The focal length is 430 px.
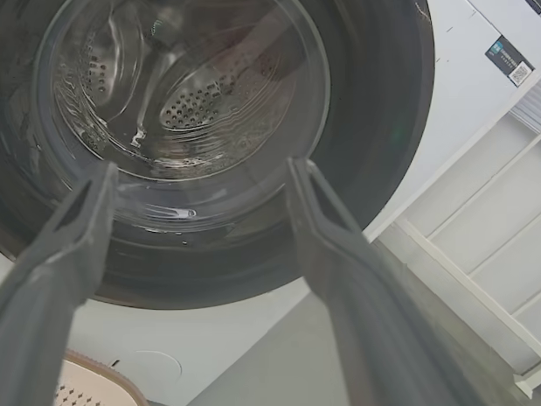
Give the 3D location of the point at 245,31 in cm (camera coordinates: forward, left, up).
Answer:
(42.0, 2.6, 17.3)

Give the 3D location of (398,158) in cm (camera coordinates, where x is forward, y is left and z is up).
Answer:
(46.8, -13.1, 4.7)

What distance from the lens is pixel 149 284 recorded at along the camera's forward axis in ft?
1.653

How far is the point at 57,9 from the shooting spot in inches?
13.72

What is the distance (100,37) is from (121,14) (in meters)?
0.033

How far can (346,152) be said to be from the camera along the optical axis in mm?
472

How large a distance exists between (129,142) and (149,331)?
274 millimetres

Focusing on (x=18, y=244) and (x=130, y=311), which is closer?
(x=18, y=244)

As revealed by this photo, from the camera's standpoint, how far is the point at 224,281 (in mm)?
524

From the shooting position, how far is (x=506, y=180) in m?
1.941

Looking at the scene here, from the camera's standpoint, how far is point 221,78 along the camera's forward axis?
460mm

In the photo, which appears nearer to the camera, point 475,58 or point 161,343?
point 475,58

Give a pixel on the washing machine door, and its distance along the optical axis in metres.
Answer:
(177, 62), 0.440 metres

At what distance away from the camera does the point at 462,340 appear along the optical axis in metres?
1.935

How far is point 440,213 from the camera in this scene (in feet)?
6.836

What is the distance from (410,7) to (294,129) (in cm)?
17.2

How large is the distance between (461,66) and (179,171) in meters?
0.335

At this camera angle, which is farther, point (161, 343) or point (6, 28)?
point (161, 343)
